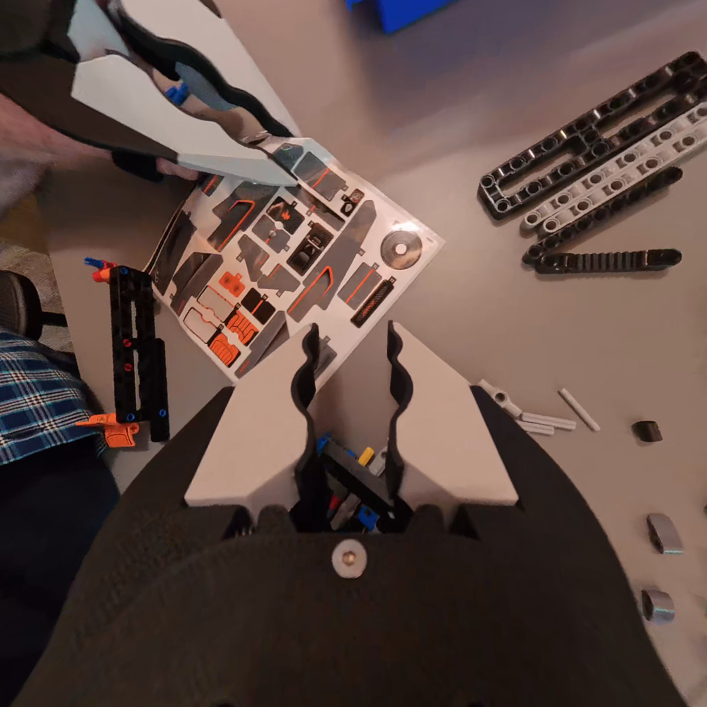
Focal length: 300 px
Pixel (150, 189) and the small black lego assembly near (352, 478): which of them is farther from the lens?
a: the small black lego assembly near (352, 478)
b: pixel (150, 189)

b

Kindly provide the distance between pixel (626, 312) and the small black lego assembly near (352, 478).
a: 0.255 metres
b: 0.161 metres

b

How far away does pixel (626, 312) sit from the point where this was shot?
a: 0.207 metres
b: 0.144 metres
c: 0.298 metres
d: 0.428 metres

b

depth from camera for pixel (579, 24)
a: 0.154 metres
b: 0.107 metres

a

Say which is nearer to the lens: pixel (678, 461) or pixel (133, 298).
a: pixel (133, 298)
b: pixel (678, 461)

b

distance camera pixel (90, 3)
a: 0.072 metres
b: 0.129 metres

b

How far off is pixel (678, 461) from pixel (150, 189)?
a: 0.706 metres
b: 0.356 metres
c: 1.403 metres

b

